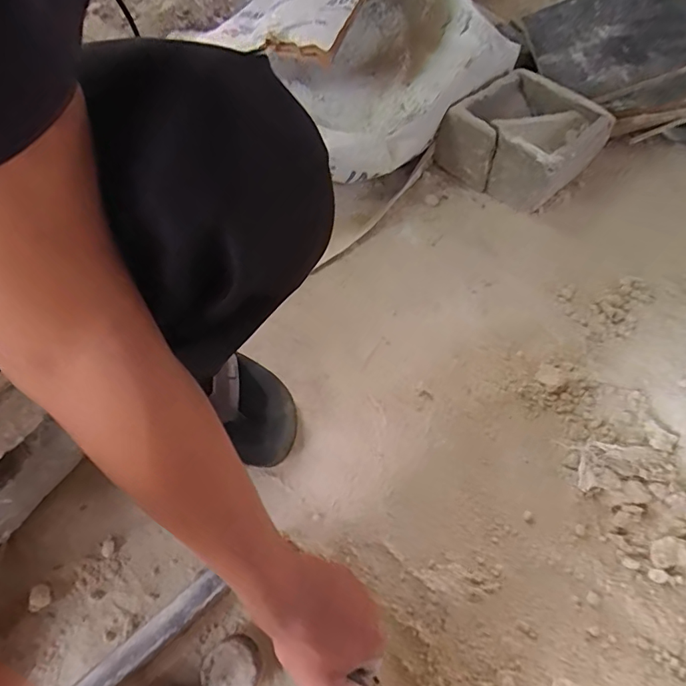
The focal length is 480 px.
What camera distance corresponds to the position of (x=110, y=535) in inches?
20.54

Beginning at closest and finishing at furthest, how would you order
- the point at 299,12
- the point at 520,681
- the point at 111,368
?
the point at 111,368
the point at 520,681
the point at 299,12

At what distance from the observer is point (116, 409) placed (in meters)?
0.226

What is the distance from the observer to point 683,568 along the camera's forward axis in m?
0.520

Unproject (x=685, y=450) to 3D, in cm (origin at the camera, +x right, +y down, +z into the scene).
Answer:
(39.1, 12.3, 54.8)

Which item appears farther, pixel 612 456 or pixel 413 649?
pixel 612 456

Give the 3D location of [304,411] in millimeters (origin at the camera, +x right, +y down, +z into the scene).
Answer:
(-48, 85, 599)

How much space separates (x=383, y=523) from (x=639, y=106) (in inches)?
31.44

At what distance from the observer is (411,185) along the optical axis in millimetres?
793

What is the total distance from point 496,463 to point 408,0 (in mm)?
768

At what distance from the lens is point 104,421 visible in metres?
0.228

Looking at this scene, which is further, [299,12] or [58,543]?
[299,12]

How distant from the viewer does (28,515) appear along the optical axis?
520 mm

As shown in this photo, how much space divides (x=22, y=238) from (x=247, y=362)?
439 mm

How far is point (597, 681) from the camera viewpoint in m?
0.461

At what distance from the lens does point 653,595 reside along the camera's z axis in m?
0.512

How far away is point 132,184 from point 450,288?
54.7 cm

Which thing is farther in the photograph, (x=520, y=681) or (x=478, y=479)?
(x=478, y=479)

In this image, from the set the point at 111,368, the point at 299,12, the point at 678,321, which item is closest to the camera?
the point at 111,368

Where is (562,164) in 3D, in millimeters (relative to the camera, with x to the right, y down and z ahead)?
(317, -259, 694)

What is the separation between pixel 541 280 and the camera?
0.710 metres

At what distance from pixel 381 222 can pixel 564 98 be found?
0.354 meters

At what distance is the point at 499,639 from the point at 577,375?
325 millimetres
